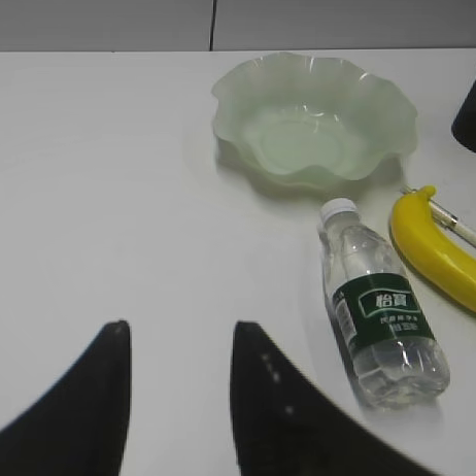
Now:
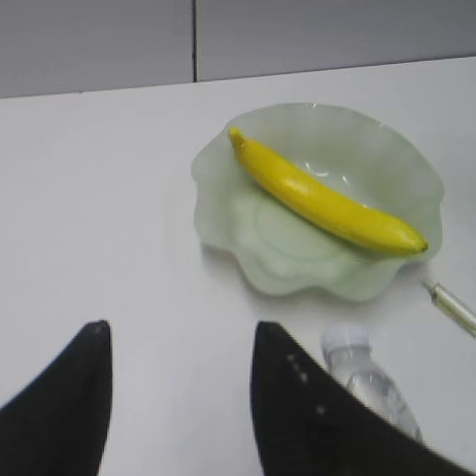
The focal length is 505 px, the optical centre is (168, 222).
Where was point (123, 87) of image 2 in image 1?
[149, 52]
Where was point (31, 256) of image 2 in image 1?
[69, 156]
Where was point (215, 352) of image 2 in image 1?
[228, 226]
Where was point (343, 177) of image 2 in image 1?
[335, 116]
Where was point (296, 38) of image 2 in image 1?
[296, 20]
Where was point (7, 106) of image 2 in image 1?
[49, 58]
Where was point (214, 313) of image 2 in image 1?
[227, 201]
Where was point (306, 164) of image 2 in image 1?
[304, 106]
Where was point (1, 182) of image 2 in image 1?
[43, 107]
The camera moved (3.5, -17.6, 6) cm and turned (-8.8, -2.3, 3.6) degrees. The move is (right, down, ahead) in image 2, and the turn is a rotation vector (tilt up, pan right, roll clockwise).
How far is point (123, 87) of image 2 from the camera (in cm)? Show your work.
Match in image 1: (149, 52)
Lens distortion: small
With the camera's turn undone = (149, 52) rotated by (8.8, 2.3, -3.6) degrees = (155, -38)
Shift in y = -38 − 87 = -125 px
Pixels from centre = -38 − 222 = -260 px
Depth = (focal length × move down − pixels from centre × move ahead) / shift = (505 × (-17.6) − (-260) × 6) / (-125) = (-8888 − (-1560)) / (-125) = -7328 / (-125) = 58.6 cm
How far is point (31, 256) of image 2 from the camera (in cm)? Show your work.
Match in image 1: (69, 156)
Lens distortion: small
With the camera's turn undone = (69, 156) rotated by (8.8, 2.3, -3.6) degrees = (81, 82)
Shift in y = 82 − 256 = -174 px
Pixels from centre = 82 − 222 = -140 px
Depth = (focal length × move down − pixels from centre × move ahead) / shift = (505 × (-17.6) − (-140) × 6) / (-174) = (-8888 − (-840)) / (-174) = -8048 / (-174) = 46.3 cm
